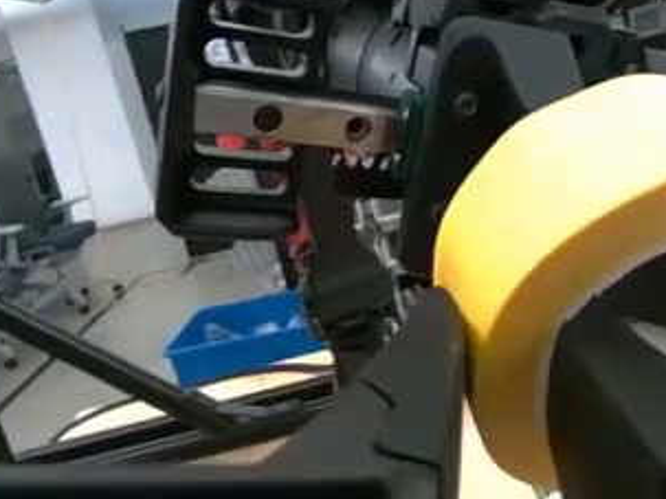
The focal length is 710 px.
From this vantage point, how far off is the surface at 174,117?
149 millimetres
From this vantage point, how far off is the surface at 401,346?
83 millimetres
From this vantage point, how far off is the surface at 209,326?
2570 millimetres
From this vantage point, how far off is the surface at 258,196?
176 millimetres
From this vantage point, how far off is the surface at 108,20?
5187 millimetres
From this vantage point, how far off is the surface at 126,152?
5340 millimetres
